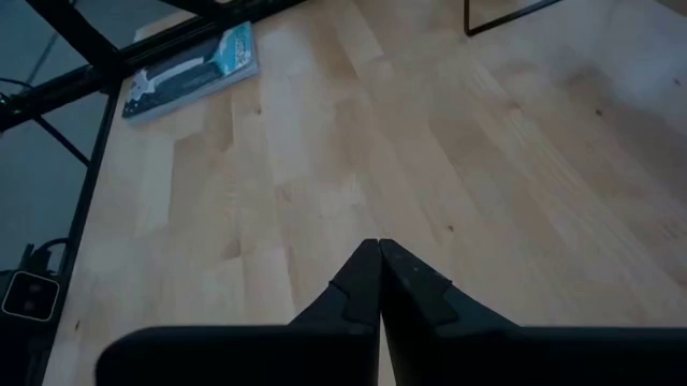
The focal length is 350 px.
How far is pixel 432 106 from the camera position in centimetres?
37.6

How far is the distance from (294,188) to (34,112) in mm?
605

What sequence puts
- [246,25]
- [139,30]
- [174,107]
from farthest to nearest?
[139,30], [246,25], [174,107]

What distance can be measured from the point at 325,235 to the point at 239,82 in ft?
1.01

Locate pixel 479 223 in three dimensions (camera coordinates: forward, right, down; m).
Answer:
(0.288, 0.108, 0.024)

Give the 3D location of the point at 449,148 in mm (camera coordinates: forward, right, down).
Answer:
(339, 98, -45)

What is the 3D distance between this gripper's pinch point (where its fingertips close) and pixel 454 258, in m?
0.19

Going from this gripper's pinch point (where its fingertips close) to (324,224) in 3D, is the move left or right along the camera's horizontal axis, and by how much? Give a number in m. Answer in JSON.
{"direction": "left", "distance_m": 0.033}

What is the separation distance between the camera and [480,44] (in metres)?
0.41

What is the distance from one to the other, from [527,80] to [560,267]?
205 mm

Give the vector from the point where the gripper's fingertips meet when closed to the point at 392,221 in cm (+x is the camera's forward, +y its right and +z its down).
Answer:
(20.2, 2.9, 0.5)

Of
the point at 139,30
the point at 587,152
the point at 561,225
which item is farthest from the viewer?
the point at 139,30

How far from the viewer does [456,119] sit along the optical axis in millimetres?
357

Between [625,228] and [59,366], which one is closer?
[625,228]

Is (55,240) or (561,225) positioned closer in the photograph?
(561,225)

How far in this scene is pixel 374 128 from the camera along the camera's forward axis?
1.252ft

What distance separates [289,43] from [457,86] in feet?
0.92

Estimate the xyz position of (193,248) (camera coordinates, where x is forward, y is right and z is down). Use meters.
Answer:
(0.356, -0.159, 0.055)

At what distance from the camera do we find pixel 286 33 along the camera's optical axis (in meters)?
0.55

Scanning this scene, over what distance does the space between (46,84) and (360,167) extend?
677 mm

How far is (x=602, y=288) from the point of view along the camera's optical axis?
9.34 inches

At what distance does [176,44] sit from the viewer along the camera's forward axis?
23.90 inches

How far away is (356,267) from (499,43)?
41.4 centimetres

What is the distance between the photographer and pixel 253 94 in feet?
1.58

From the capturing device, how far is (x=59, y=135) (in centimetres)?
57.2

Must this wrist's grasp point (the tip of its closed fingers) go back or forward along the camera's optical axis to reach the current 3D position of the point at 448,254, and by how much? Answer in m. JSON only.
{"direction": "forward", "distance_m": 0.171}
